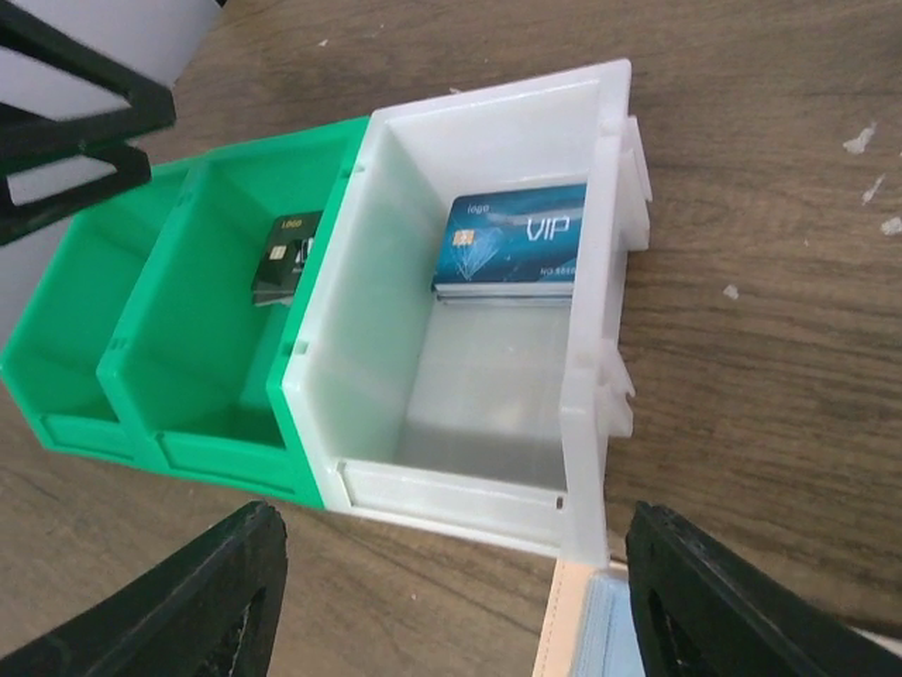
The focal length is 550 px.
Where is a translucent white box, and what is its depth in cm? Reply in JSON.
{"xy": [465, 422], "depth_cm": 26.4}
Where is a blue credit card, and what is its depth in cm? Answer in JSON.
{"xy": [515, 236], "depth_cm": 26.4}
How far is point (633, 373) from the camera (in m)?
0.238
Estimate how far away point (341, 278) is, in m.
0.230
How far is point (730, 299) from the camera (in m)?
0.233
